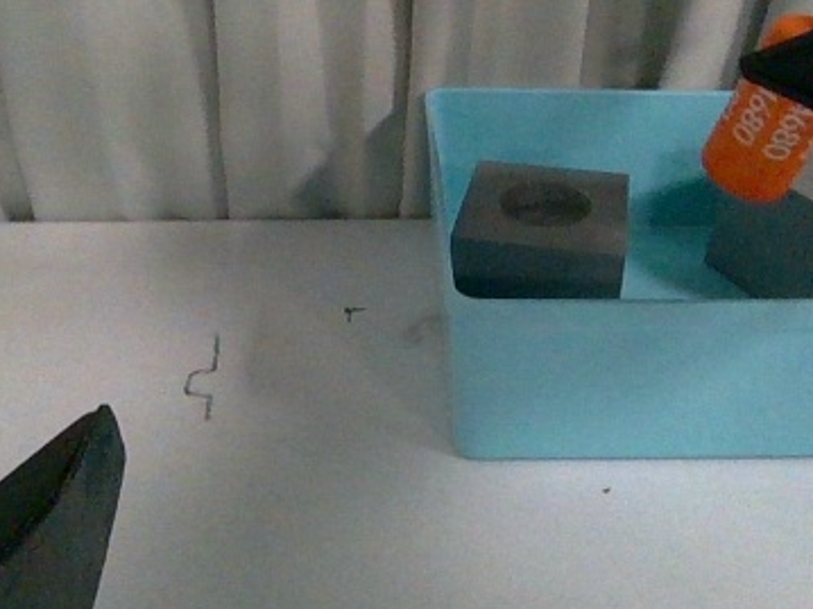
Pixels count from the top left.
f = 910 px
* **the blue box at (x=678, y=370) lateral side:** Right
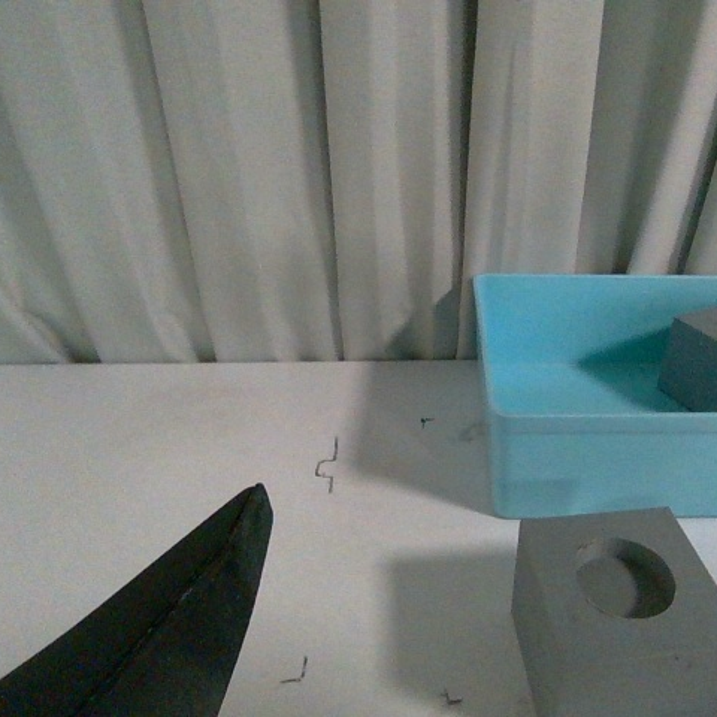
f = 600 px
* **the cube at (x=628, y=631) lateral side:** Right
